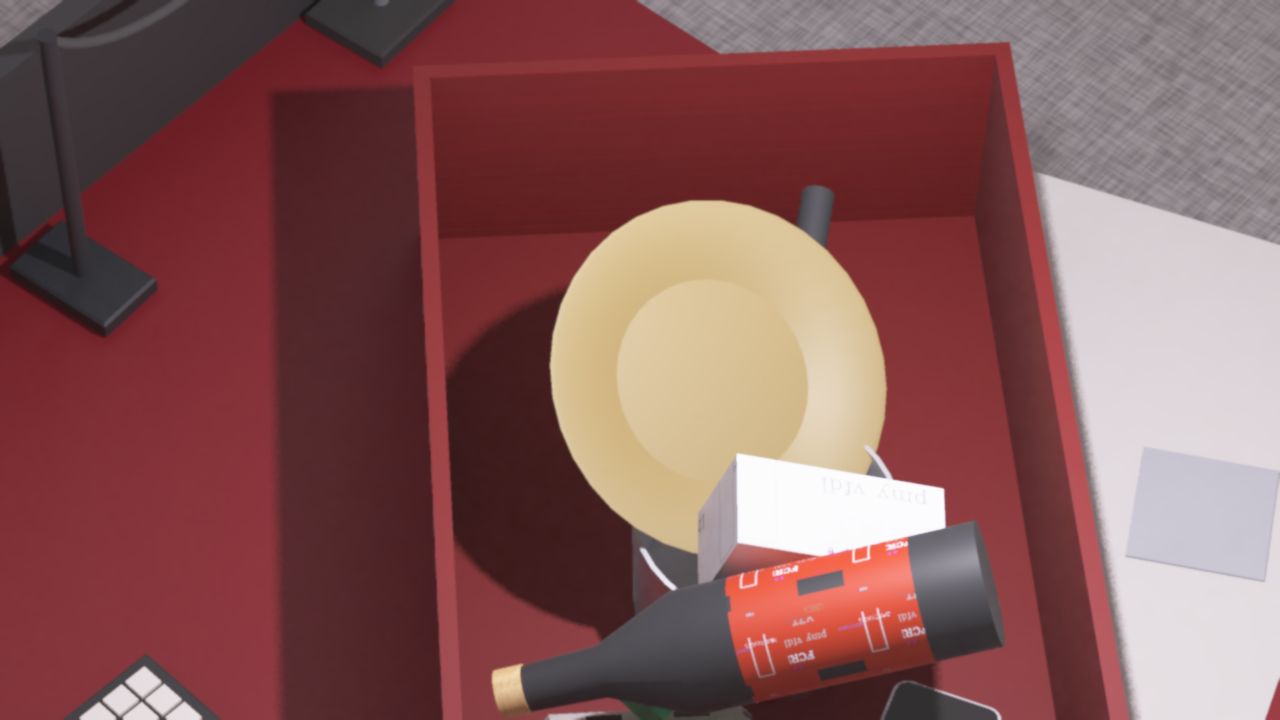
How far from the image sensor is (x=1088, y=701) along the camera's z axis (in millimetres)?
2329

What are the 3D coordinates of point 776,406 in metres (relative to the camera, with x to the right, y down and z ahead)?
(0.087, 0.030, 2.462)

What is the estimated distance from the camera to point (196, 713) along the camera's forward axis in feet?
7.972

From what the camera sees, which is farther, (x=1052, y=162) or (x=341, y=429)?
(x=1052, y=162)

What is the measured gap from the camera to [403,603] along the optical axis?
2.505 metres

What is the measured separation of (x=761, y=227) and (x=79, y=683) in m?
0.524

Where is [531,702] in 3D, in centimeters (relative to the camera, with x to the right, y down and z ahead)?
(-6.5, 20.4, 229.6)

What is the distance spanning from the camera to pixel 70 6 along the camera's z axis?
260.2cm

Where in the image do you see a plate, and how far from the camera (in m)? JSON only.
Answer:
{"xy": [711, 360], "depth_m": 2.452}

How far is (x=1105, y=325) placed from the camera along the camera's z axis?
2.657 m

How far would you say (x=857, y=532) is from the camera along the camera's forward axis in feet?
7.561

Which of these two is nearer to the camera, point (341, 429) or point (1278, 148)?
point (341, 429)

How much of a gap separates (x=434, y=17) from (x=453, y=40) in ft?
0.077

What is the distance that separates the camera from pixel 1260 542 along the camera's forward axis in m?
2.543

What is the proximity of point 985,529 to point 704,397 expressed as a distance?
22.9 centimetres

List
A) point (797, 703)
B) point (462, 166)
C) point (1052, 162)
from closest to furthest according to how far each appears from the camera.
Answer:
point (797, 703) → point (462, 166) → point (1052, 162)

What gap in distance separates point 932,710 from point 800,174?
41.8 cm

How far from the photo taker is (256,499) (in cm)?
255.4

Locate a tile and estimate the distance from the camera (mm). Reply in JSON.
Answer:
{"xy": [1202, 514], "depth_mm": 2556}
